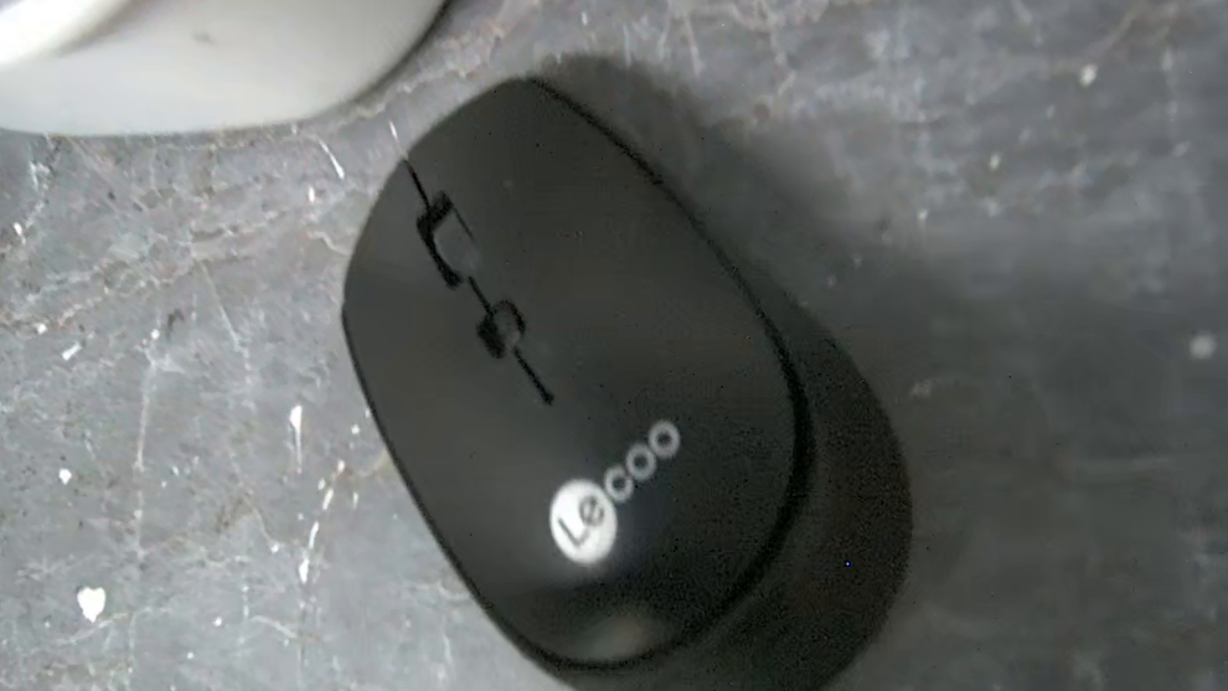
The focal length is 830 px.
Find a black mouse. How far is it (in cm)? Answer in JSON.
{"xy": [634, 429], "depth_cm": 10.2}
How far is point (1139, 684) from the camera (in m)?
0.10
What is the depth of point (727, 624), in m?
0.10
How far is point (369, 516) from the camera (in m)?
0.15
